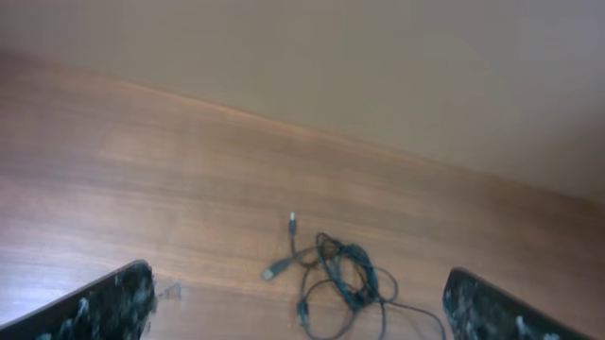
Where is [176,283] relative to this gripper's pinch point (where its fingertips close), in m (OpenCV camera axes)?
(-0.168, 0.117, 0.312)

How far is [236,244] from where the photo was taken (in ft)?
1.537

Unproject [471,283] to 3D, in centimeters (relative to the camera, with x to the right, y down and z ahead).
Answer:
(4.5, 3.1, 8.2)

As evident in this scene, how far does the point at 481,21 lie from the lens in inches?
19.85

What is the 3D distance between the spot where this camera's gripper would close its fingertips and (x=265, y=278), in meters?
0.376

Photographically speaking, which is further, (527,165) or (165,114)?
(527,165)

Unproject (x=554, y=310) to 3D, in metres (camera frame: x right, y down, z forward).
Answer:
(0.471, 0.261, 0.569)

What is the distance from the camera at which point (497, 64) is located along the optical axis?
22.09 inches

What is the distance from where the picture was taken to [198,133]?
1.925 feet

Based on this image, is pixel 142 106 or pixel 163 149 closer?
pixel 163 149

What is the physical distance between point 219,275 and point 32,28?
561 mm

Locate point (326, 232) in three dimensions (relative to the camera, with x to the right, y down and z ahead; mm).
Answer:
(40, 106, 529)

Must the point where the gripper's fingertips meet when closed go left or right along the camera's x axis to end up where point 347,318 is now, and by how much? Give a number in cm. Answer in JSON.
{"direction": "right", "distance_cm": 6.5}

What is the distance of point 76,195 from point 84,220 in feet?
0.153

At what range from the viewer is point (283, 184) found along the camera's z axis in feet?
1.864

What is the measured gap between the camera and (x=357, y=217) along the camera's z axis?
0.571m

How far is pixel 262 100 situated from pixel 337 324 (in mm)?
446

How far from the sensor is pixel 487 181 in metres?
0.769

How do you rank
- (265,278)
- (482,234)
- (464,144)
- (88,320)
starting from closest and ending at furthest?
(88,320)
(265,278)
(482,234)
(464,144)

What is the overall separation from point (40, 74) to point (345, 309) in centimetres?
68.1

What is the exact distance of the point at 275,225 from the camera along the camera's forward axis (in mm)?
509

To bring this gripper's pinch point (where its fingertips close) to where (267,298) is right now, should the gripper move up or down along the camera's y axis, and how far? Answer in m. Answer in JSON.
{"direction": "down", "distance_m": 0.146}

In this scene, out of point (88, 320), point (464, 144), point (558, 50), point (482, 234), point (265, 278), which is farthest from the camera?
point (464, 144)

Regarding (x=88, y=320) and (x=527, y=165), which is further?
(x=527, y=165)

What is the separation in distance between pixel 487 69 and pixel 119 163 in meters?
0.673

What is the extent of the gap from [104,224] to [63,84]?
32.0cm

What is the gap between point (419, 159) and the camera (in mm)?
742
